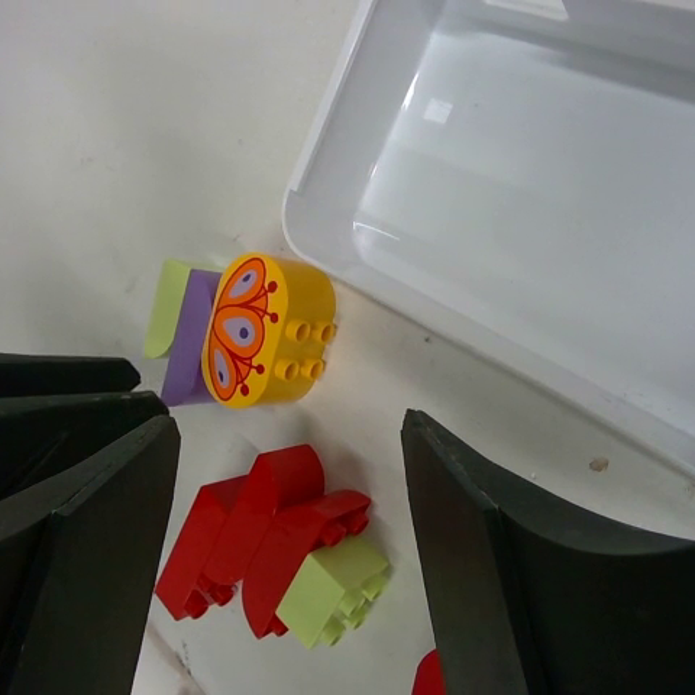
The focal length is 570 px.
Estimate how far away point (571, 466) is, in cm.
18.1
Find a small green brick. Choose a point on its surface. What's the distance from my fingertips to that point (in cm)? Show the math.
Where the fingertips would meet: pixel (289, 425), depth ~ 14.9 cm
Small green brick: pixel (336, 594), depth ~ 19.9 cm
Forward = object depth - fingertip depth = 19.9 - 14.9 = 5.0 cm
Right of the fingertips ~ 1.5 cm
Down from the fingertips ~ 6.6 cm
Total distance = sqrt(forward**2 + right**2 + down**2) = sqrt(5.0**2 + 1.5**2 + 6.6**2) = 8.4 cm
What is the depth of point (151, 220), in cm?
31.1
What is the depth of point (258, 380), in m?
0.221
